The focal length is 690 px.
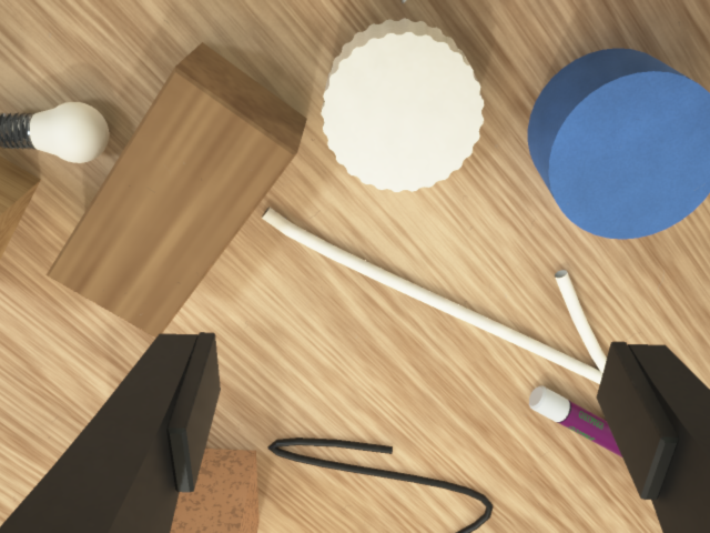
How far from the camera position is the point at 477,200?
0.819 feet

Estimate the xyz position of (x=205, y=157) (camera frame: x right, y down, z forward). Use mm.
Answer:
(-44, -32, 205)

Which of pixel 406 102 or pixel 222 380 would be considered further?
pixel 222 380

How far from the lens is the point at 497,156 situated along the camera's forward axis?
0.792 feet

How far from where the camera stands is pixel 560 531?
33.2 centimetres

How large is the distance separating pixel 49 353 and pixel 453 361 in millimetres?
167

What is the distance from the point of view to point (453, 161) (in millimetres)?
217

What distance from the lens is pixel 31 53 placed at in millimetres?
228

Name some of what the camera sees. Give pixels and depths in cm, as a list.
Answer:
- cap (402, 106): 20.9 cm
- bulb (56, 131): 22.1 cm
- block (180, 191): 21.1 cm
- cylinder (626, 143): 20.4 cm

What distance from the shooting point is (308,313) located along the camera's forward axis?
0.901ft

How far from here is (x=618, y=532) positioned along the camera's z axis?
33.1 cm

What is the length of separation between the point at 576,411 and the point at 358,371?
92 mm

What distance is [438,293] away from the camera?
269 millimetres

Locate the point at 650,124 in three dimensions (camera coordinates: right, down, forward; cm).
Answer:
(8.7, -4.2, 20.1)

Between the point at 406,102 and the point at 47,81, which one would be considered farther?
the point at 47,81

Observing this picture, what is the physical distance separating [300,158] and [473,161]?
0.061 meters

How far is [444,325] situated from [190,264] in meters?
0.107
